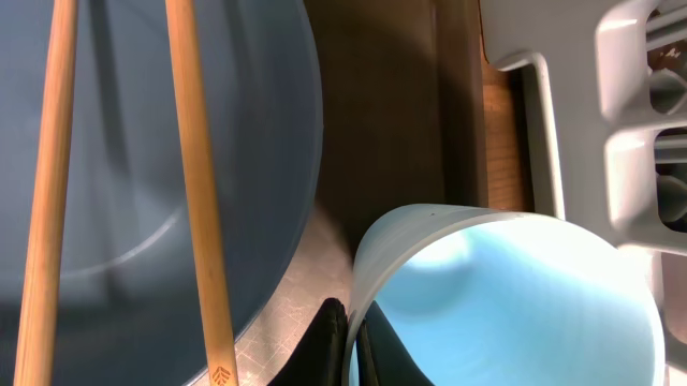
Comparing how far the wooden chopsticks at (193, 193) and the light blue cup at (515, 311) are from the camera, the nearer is the wooden chopsticks.
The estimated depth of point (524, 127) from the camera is 7 in.
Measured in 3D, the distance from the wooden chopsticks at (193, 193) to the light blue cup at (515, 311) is 5 in.
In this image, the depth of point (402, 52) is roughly 6 in.
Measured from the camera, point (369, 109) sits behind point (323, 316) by 3 in.
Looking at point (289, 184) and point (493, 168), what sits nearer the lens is point (289, 184).
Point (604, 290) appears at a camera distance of 4 in.
